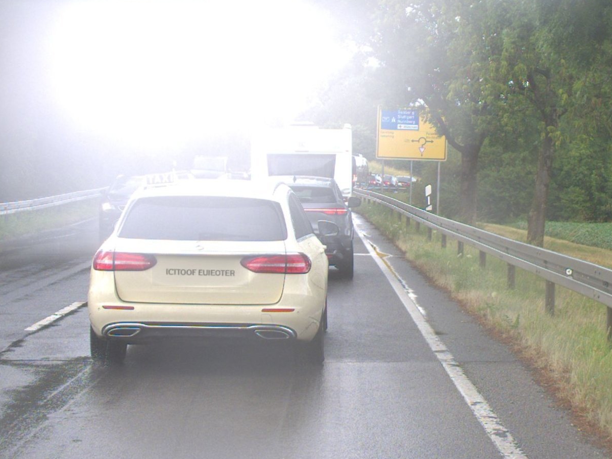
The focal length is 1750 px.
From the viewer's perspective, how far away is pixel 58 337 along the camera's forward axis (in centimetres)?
1601

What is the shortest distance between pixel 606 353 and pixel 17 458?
18.4ft

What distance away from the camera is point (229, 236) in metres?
12.9

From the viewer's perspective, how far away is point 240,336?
1279 cm

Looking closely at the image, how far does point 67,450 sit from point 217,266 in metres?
3.46

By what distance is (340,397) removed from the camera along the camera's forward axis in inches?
469

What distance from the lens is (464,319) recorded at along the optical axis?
18.6m

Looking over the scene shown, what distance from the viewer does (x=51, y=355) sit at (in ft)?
47.1

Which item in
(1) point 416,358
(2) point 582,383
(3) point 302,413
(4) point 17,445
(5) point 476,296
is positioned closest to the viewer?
(4) point 17,445

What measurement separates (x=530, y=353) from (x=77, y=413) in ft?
16.6

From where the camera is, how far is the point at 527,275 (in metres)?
22.6

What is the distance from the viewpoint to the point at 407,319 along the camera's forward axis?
60.9 ft

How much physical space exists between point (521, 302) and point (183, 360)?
7574mm

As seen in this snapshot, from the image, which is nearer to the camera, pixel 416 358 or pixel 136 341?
pixel 136 341

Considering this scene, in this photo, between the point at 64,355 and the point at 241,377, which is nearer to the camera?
the point at 241,377

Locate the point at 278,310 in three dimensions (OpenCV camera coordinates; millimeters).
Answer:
(-198, 589, 12822)

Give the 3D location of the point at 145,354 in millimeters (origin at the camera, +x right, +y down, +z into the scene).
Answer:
(-1177, 906, 12870)

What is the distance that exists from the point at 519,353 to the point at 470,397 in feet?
10.5

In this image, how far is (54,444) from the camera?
9.72 metres

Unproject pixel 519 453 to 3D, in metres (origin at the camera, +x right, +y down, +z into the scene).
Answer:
(1.19, 1.24, 9.75)

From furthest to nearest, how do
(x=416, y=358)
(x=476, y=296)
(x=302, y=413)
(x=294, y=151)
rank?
(x=294, y=151) > (x=476, y=296) > (x=416, y=358) > (x=302, y=413)

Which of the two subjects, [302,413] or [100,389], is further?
[100,389]

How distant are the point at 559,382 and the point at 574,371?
40 centimetres
